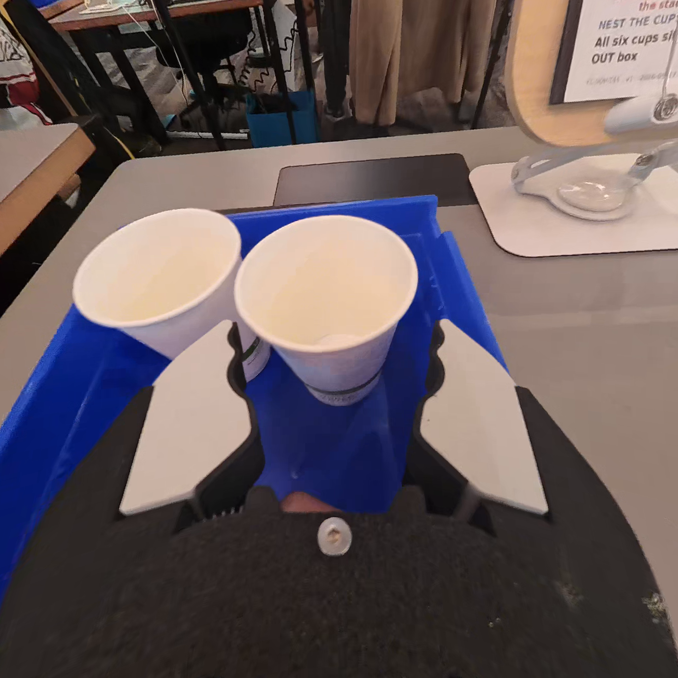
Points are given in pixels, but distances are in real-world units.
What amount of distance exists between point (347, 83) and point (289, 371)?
2243mm

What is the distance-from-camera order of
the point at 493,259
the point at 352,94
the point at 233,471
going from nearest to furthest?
1. the point at 233,471
2. the point at 493,259
3. the point at 352,94

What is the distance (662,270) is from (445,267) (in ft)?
0.844

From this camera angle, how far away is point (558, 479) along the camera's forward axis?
62 mm

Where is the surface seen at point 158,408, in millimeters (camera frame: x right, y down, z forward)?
(-50, 19, 79)

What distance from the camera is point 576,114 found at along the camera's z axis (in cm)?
17.2

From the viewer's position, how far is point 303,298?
17.2 centimetres

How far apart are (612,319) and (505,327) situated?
0.087 m

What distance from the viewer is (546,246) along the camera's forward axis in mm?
284

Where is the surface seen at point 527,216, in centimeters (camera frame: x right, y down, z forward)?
(20.4, -13.2, 30.8)

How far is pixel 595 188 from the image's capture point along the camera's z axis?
1.027ft

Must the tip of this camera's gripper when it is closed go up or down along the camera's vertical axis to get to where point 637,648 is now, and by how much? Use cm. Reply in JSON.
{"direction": "down", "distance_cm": 5.4}

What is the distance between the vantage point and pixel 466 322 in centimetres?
14.1

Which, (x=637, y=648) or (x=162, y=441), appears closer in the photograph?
(x=637, y=648)

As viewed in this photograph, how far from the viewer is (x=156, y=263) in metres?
0.170

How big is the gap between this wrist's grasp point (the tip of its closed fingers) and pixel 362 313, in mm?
39

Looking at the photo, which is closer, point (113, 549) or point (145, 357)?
point (113, 549)

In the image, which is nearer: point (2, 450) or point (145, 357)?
point (2, 450)

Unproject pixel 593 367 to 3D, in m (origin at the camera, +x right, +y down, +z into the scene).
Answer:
(0.196, 0.022, 0.219)

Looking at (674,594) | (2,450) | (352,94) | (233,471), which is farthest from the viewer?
(352,94)

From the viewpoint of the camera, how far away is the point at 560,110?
0.561 feet

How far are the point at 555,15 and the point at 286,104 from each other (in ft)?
5.653

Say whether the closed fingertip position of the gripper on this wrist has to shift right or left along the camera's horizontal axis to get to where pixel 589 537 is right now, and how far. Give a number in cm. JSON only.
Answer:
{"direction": "right", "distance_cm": 4.7}

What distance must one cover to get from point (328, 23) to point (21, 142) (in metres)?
1.651

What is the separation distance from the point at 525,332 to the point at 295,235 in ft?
0.677

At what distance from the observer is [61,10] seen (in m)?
1.577

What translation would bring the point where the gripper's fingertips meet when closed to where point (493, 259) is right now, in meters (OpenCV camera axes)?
(0.156, -0.071, 0.143)
